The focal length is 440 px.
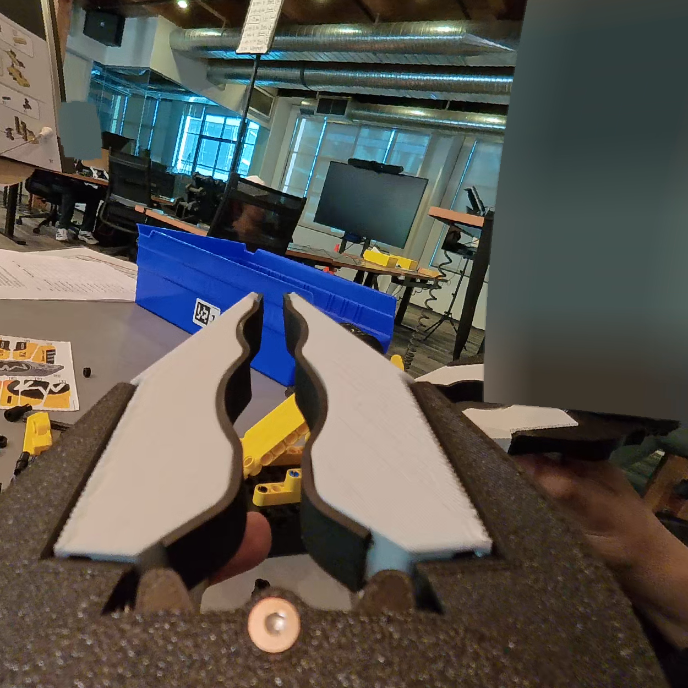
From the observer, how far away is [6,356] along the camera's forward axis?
311 millimetres

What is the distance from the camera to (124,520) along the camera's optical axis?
0.206 feet

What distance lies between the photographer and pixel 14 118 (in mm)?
365

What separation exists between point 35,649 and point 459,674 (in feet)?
0.160

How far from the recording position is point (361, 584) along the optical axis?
0.239 ft

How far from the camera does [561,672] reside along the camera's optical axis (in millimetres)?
56

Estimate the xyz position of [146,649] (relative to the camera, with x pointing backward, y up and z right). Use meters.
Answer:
(-0.047, -0.034, -0.022)

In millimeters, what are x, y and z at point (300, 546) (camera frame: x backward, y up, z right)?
(-231, -107, -26)

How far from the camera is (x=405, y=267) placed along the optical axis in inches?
194.61

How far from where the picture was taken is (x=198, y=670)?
0.151 feet

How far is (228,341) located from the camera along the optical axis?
0.105 metres

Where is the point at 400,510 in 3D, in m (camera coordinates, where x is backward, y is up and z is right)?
(-0.072, -0.026, 0.008)

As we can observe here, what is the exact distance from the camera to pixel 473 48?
14.796 feet
